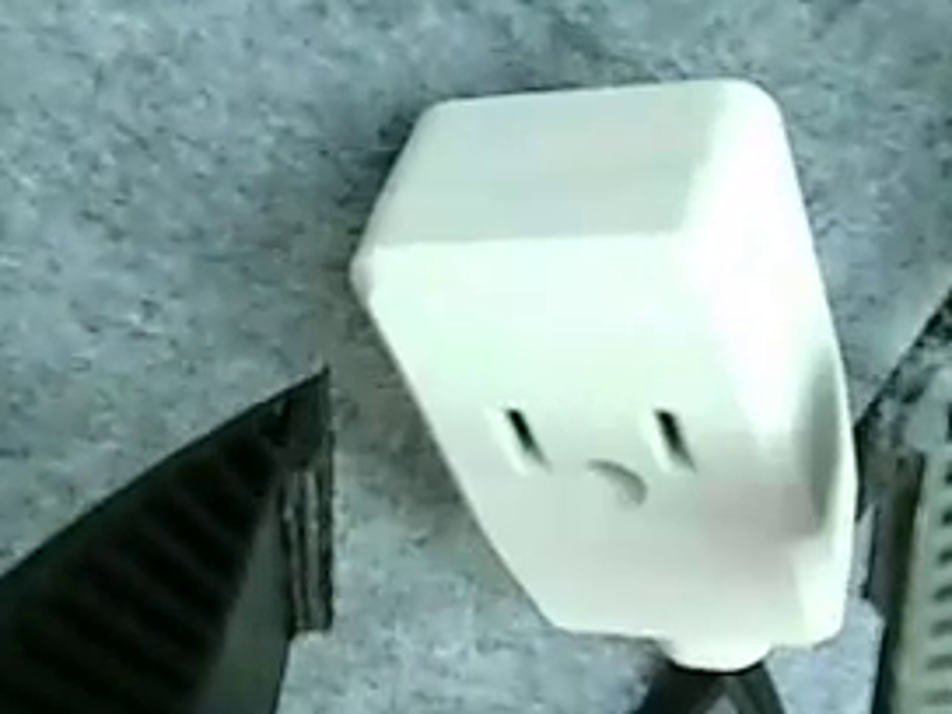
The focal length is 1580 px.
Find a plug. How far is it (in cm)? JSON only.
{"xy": [586, 278], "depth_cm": 10.8}
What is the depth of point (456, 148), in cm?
12.1
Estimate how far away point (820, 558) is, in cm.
12.2
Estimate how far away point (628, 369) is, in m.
0.11
